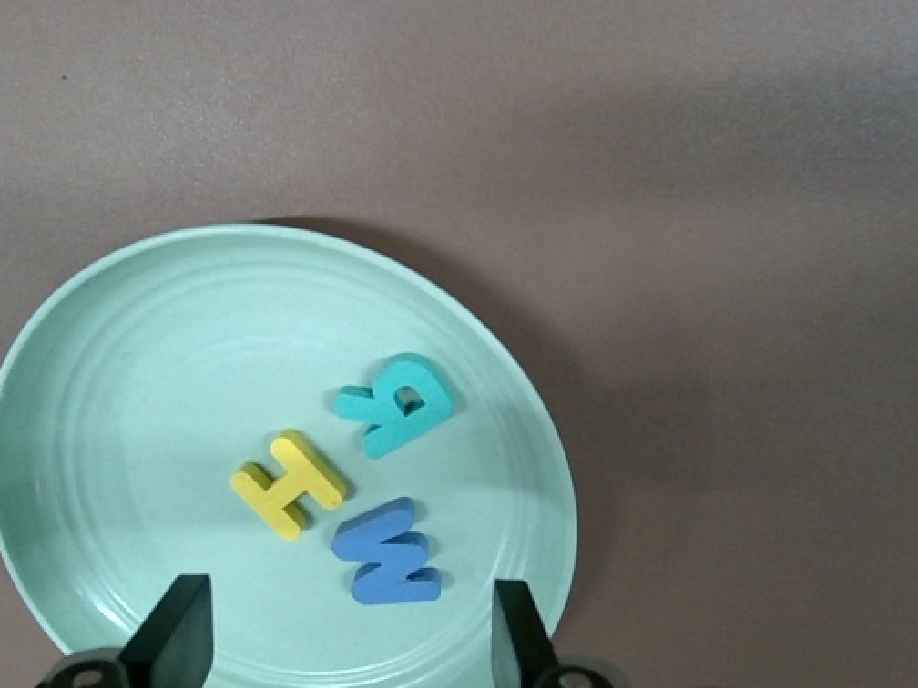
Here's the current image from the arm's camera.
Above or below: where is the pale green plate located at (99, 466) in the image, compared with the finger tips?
above

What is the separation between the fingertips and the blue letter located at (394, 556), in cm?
8.2 cm

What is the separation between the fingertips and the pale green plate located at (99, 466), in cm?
13.8 cm

